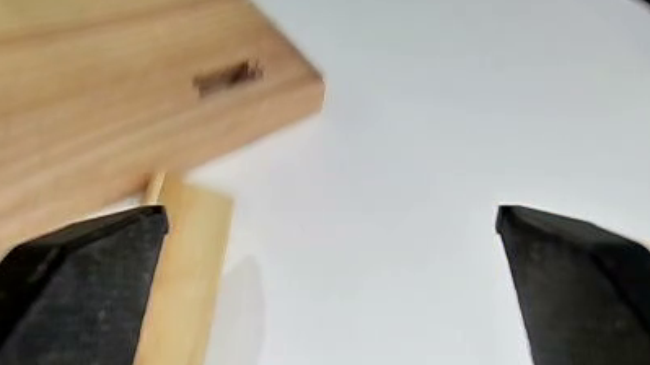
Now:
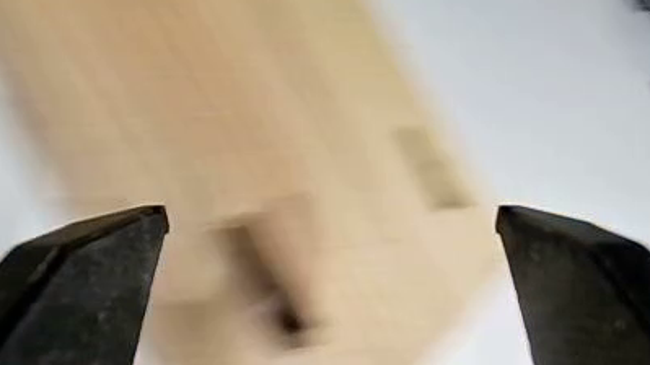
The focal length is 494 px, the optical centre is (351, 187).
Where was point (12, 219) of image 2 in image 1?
hidden
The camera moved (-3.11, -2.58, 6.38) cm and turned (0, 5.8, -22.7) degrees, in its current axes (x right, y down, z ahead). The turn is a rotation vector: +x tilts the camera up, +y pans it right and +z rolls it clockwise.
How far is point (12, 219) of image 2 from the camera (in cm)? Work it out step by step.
Same point in image 1: hidden, so can't triangulate
Depth by eye ~ 12.5 cm
